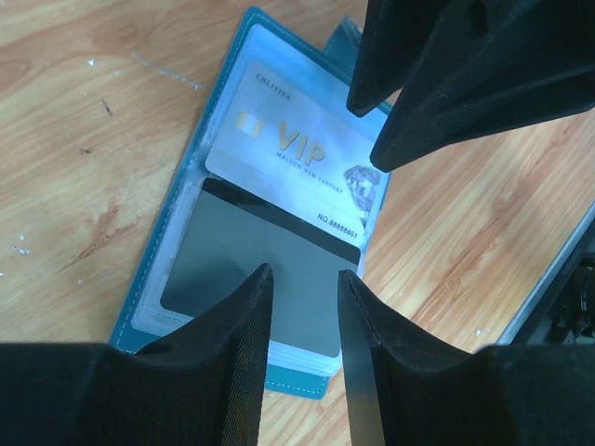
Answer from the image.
| point (310, 295) depth value | 18 cm |
| measured distance point (120, 231) to point (182, 139) | 5 cm |
| camera-to-point (28, 170) distance | 14 cm |
